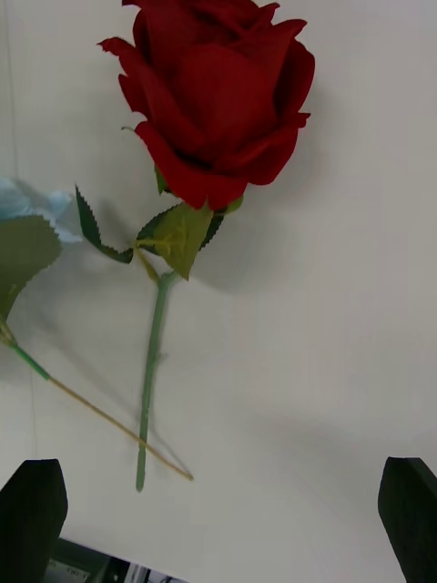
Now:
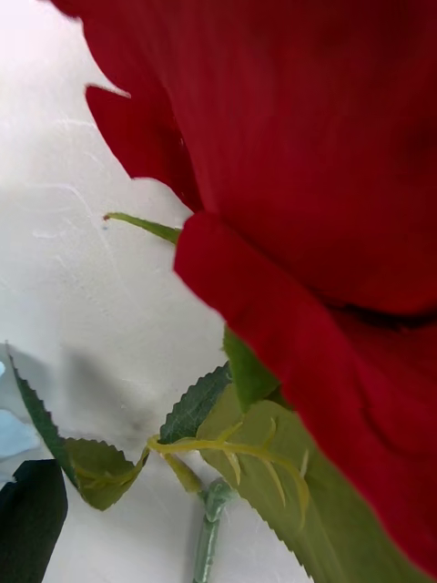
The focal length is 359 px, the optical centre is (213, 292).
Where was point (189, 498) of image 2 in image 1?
[151, 283]
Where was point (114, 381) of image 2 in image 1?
[120, 216]
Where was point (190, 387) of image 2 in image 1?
[155, 219]
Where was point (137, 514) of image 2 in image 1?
[126, 295]
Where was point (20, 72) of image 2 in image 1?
[91, 62]
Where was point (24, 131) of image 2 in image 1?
[90, 89]
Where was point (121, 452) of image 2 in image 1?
[120, 254]
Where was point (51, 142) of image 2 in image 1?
[101, 95]
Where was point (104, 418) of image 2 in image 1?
[113, 237]
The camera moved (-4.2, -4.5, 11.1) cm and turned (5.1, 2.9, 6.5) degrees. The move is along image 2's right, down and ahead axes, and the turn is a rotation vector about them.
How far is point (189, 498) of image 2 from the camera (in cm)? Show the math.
In image 1: (151, 283)
Lens distortion: small
With the camera's turn undone = (151, 283) rotated by (-5.1, -2.9, -6.5) degrees = (133, 323)
Parallax in y = 323 − 498 = -175 px
Pixels from centre = 323 − 292 = 31 px
Depth = (focal length × move down − pixels from centre × move ahead) / parallax = (359 × (-4.5) − 31 × 11.1) / (-175) = (-1615.5 − 344.1) / (-175) = -1959.6 / (-175) = 11.2 cm
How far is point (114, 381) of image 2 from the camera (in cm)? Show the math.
In image 1: (120, 216)
Lens distortion: small
With the camera's turn undone = (120, 216) rotated by (-5.1, -2.9, -6.5) degrees = (95, 260)
Parallax in y = 260 − 381 = -121 px
Pixels from centre = 260 − 292 = -32 px
Depth = (focal length × move down − pixels from centre × move ahead) / parallax = (359 × (-4.5) − (-32) × 11.1) / (-121) = (-1615.5 − (-355.2)) / (-121) = -1260.3 / (-121) = 10.4 cm
